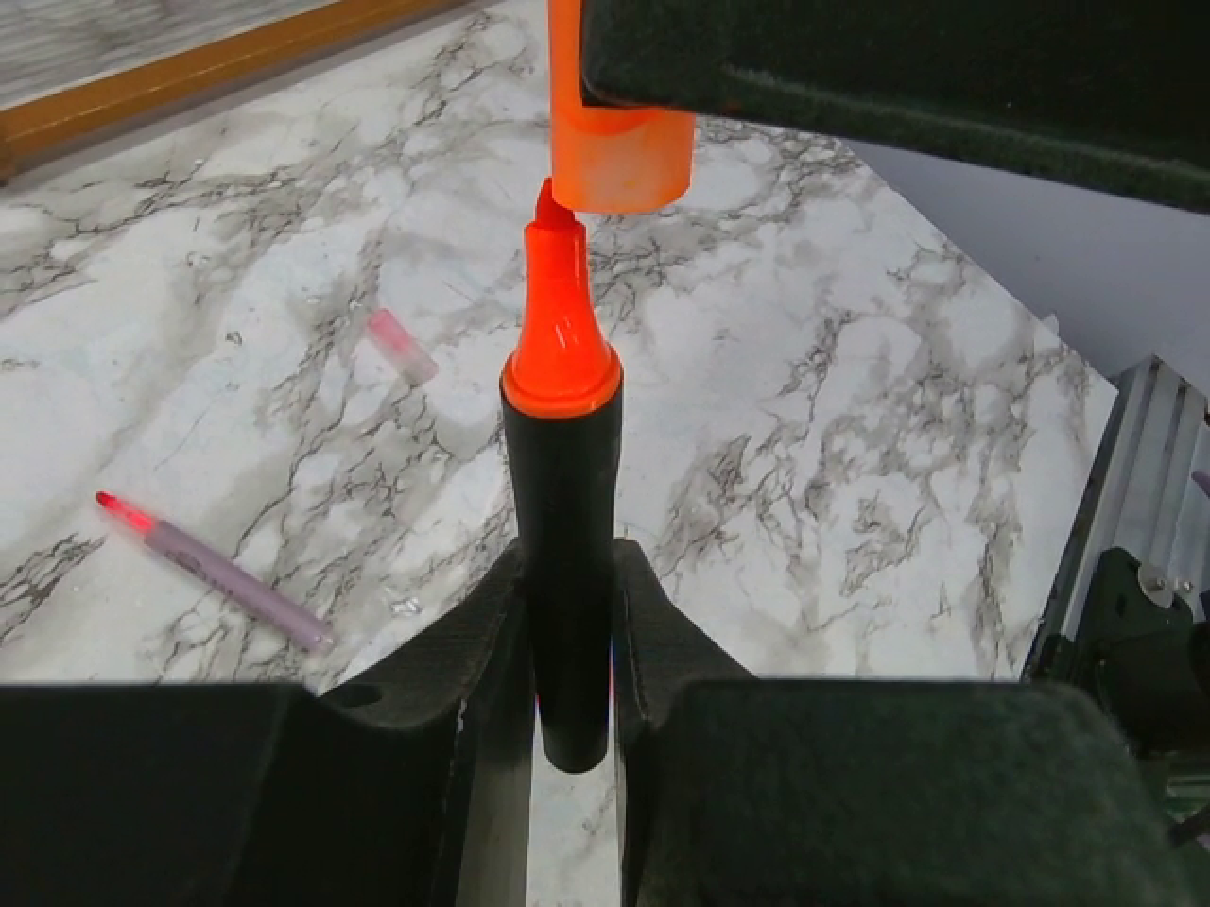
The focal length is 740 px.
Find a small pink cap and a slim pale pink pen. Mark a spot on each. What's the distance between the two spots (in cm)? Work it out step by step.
Small pink cap: pixel (399, 346), depth ≈ 35.7 cm
Slim pale pink pen: pixel (224, 573), depth ≈ 28.2 cm
Offset in the image plane ≈ 10.9 cm
Depth offset = 35.7 − 28.2 = 7.5 cm
Straight-line distance = √(offset in the image plane² + depth offset²) = √(10.9² + 7.5²) = 13.2 cm
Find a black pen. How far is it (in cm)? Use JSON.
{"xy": [562, 548], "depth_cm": 11.0}
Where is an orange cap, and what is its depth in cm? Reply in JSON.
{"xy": [617, 148], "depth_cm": 8.0}
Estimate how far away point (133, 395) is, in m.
0.306
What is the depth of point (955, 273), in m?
0.566
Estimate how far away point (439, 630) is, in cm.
9.8
